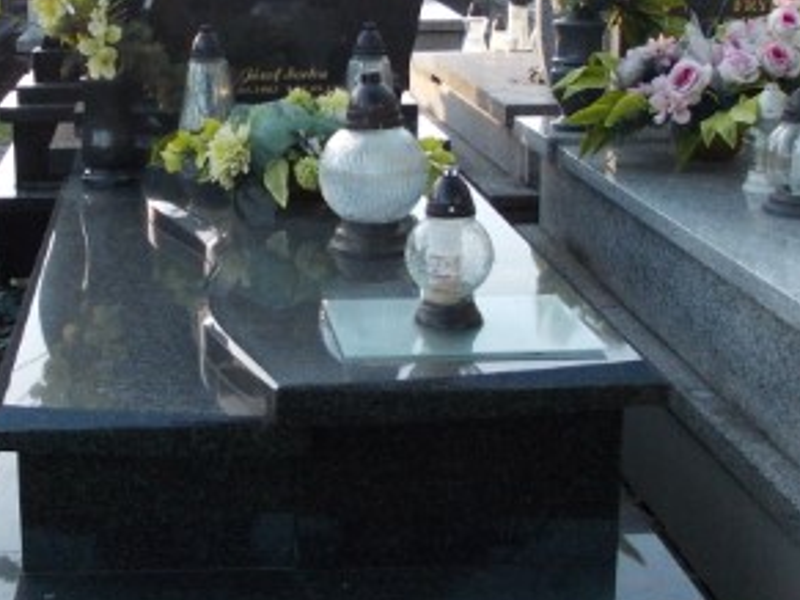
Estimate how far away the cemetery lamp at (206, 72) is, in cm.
352.3
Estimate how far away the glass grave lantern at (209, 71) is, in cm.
352.3
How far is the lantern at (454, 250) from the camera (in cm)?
214.0
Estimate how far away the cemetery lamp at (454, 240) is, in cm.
214.0
